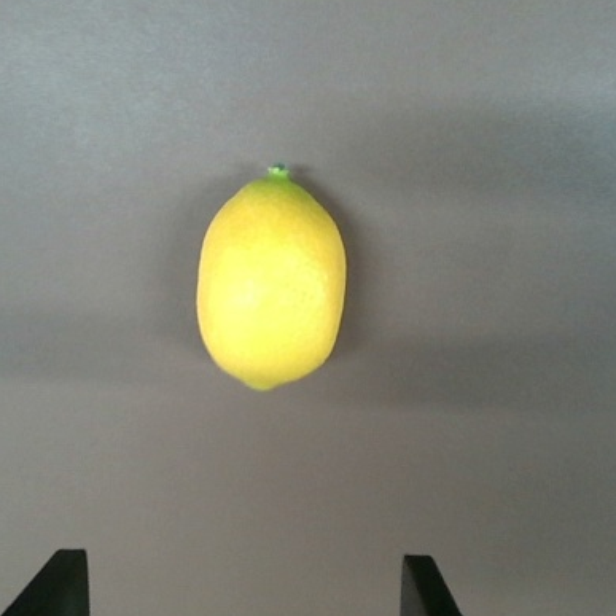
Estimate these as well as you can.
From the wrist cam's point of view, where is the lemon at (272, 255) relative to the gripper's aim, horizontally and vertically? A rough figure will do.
right: 1 cm / up: 9 cm
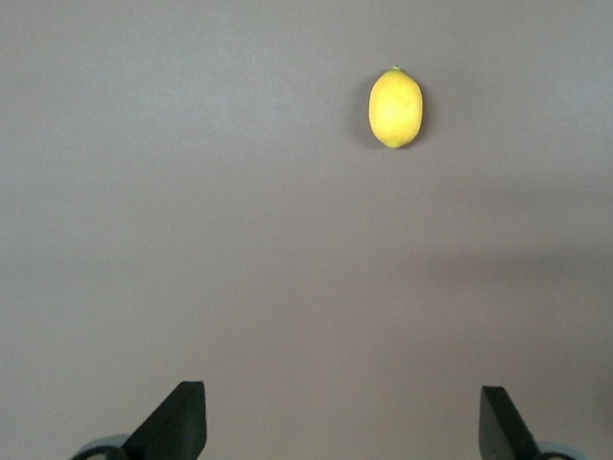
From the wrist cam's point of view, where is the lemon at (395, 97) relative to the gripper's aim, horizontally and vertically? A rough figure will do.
right: 3 cm / up: 18 cm
